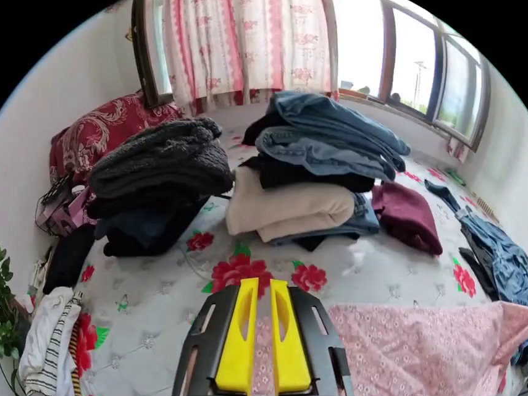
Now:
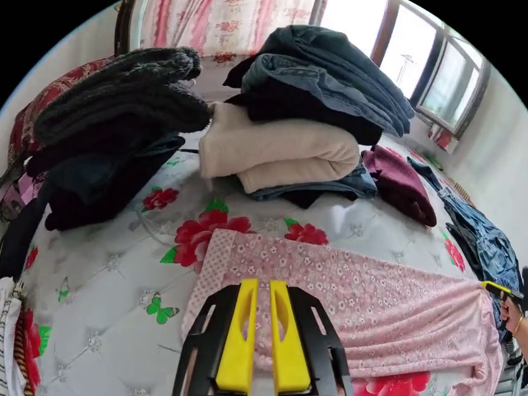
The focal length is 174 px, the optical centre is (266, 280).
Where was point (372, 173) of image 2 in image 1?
[376, 210]
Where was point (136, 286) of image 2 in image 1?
[183, 307]
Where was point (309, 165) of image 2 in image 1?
[311, 219]
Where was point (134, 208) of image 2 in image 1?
[180, 248]
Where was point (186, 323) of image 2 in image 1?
hidden
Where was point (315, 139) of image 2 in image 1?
[312, 200]
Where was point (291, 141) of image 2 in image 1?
[292, 204]
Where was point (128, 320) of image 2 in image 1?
[176, 330]
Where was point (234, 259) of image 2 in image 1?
hidden
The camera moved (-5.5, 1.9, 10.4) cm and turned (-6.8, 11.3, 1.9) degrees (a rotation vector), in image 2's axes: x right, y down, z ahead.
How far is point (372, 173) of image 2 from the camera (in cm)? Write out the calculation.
Same point in image 1: (376, 210)
Lens distortion: too large to triangulate
Estimated depth ≈ 40.9 cm
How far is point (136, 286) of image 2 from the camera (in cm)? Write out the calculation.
Same point in image 1: (183, 307)
Lens distortion: too large to triangulate
Estimated depth ≈ 23.2 cm
